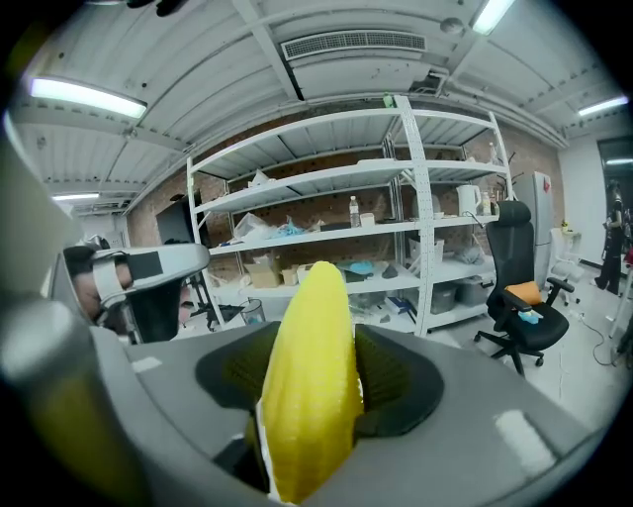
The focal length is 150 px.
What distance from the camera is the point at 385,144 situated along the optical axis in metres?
1.226

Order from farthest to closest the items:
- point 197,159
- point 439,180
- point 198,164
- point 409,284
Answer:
point 197,159, point 439,180, point 198,164, point 409,284

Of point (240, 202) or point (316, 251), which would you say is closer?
point (240, 202)

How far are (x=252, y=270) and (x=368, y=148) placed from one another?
1597 millimetres

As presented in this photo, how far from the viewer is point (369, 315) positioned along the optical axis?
1.222 meters

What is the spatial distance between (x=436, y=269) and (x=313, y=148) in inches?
59.89

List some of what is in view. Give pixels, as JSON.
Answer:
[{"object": "yellow corn cob", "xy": [311, 381]}]

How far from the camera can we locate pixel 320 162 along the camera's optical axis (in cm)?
143.8

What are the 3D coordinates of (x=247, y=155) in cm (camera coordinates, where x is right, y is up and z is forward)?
(-63.5, 87.5, 116.9)

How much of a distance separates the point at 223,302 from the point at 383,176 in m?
2.657

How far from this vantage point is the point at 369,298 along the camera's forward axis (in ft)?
4.487

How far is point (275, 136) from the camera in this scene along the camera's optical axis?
95.2 cm

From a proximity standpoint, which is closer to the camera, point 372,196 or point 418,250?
point 418,250

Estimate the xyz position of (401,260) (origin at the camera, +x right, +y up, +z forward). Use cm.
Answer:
(87.0, -10.4, 141.5)

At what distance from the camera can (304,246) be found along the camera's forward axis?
5.471 ft

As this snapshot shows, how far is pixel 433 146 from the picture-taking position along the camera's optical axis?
113.4 cm

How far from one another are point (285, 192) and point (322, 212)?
0.473 metres

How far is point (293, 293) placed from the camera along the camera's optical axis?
1116 millimetres
